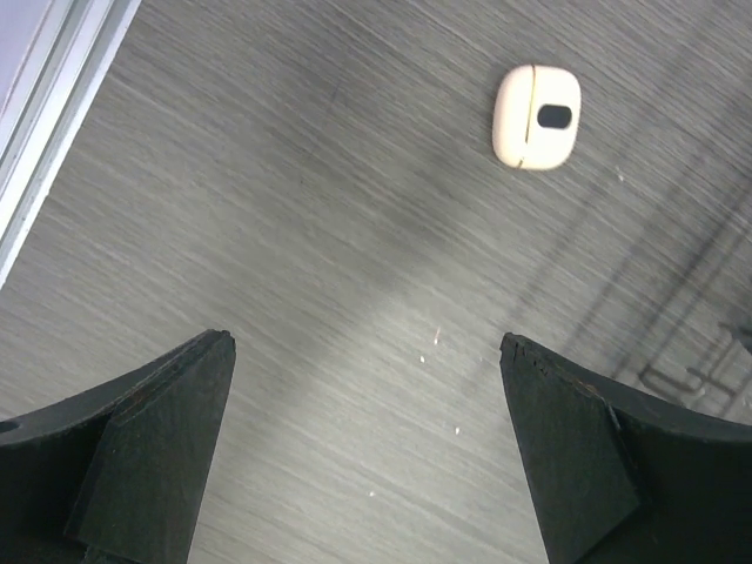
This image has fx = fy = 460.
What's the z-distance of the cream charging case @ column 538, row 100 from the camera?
23.8 cm
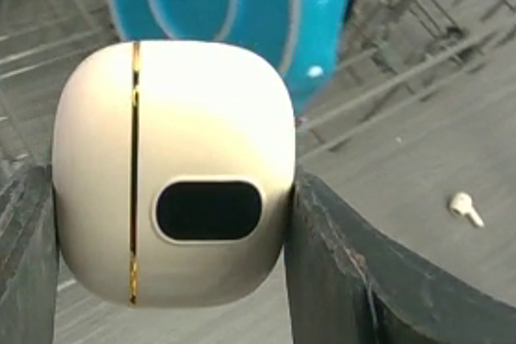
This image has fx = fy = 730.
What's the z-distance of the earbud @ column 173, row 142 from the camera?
12.4 cm
